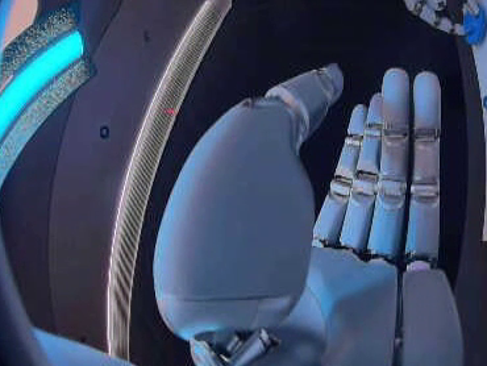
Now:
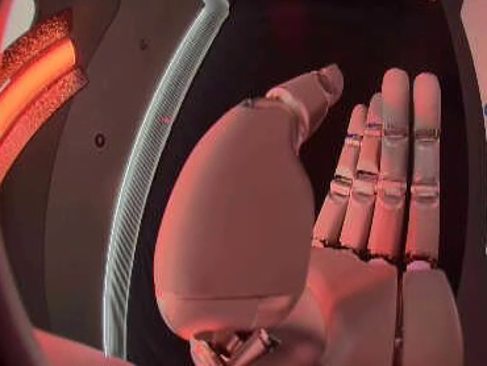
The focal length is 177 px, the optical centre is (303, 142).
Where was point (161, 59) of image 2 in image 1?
[164, 52]
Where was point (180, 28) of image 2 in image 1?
[184, 20]
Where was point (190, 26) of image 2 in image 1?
[193, 19]
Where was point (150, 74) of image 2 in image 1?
[154, 66]
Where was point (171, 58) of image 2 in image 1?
[174, 50]
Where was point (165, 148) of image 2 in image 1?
[168, 139]
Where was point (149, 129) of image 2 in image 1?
[152, 121]
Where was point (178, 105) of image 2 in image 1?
[181, 97]
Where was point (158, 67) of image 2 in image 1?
[161, 60]
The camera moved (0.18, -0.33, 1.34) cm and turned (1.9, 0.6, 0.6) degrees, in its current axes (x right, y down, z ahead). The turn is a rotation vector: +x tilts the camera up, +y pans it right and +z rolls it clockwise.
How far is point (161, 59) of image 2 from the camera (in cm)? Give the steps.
Same point in image 1: (164, 52)
Lens distortion: too large to triangulate
Estimated depth ≈ 109.2 cm
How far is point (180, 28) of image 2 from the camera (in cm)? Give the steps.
Same point in image 1: (184, 20)
Lens distortion: too large to triangulate
Estimated depth ≈ 118.8 cm
